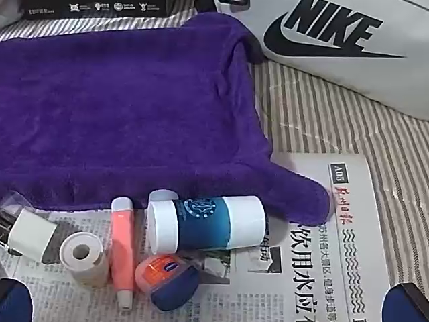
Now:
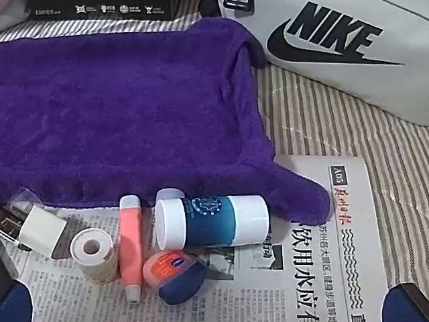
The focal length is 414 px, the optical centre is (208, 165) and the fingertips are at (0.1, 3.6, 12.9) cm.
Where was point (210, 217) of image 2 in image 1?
[203, 219]
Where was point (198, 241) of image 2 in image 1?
[191, 245]
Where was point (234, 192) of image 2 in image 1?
[229, 193]
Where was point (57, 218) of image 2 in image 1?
[48, 222]
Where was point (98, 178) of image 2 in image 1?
[89, 180]
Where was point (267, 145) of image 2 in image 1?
[264, 143]
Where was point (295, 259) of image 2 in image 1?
[293, 261]
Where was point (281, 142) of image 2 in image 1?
[279, 140]
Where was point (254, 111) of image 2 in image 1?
[251, 108]
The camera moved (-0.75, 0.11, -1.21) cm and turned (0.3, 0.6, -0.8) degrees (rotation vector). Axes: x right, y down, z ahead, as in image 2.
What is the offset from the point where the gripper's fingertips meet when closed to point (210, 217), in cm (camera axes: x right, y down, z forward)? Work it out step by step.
Match in image 1: (203, 219)
Lens distortion: small
With the camera's turn undone = (203, 219) rotated by (-0.3, -0.6, 0.8) degrees = (198, 221)
Shift in x = 198 − 210 = -12 px
Pixels from centre = 198 − 208 = -10 px
Depth = (focal length × move right − pixels from centre × move ahead) / shift = (414 × (-0.75) − (-10) × (-1.21)) / (-12) = (-310.5 − 12.1) / (-12) = -322.6 / (-12) = 26.9 cm
Right of the camera = (x − centre x) × depth / focal length = (210 − 208) × 26.9 / 414 = 0.1 cm
Down from the camera = (y − centre y) × depth / focal length = (217 − 165) × 26.9 / 414 = 3.4 cm
From the fingertips = (right, down, depth) − fingertips = (0.1, 3.4, 26.9) − (0.1, 3.6, 12.9) = (0.0, -0.2, 14.0) cm
Between the fingers? no
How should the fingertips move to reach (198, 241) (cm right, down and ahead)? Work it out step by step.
Match in image 1: (191, 245)
Lens distortion: small
With the camera's turn undone = (191, 245) rotated by (-0.3, -0.6, 0.8) degrees = (186, 247)
Shift in x = 186 − 198 = -12 px
Pixels from centre = 186 − 208 = -22 px
Depth = (focal length × move right − pixels from centre × move ahead) / shift = (414 × (-0.75) − (-22) × (-1.21)) / (-12) = (-310.5 − 26.62) / (-12) = -337.12 / (-12) = 28.1 cm
Right of the camera = (x − centre x) × depth / focal length = (198 − 208) × 28.1 / 414 = -0.7 cm
Down from the camera = (y − centre y) × depth / focal length = (241 − 165) × 28.1 / 414 = 5.2 cm
From the fingertips = (right, down, depth) − fingertips = (-0.7, 5.2, 28.1) − (0.1, 3.6, 12.9) = (-0.8, 1.6, 15.2) cm
Between the fingers? no
